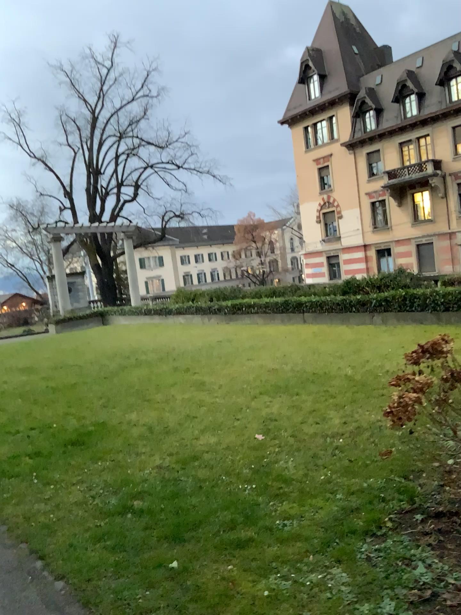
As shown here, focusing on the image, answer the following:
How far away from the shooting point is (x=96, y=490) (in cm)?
389

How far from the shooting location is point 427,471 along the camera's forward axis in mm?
2910

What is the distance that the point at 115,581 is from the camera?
2.64 m

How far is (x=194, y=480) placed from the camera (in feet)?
12.6

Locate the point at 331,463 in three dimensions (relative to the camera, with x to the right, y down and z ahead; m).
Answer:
(0.75, 1.21, 3.79)

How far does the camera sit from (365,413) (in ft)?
15.8

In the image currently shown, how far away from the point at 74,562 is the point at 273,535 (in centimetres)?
114

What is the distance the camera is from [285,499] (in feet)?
10.9

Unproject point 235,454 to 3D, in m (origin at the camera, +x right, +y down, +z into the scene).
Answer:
(0.05, 1.29, 4.30)

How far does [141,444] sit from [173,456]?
53 centimetres

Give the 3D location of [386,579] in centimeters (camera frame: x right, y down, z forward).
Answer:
(73, 130, 239)

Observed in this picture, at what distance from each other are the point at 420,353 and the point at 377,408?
1996mm

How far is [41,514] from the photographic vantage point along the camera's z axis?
11.9 feet

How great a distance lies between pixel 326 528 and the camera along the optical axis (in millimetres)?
2891

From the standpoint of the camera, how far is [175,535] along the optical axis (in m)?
3.07
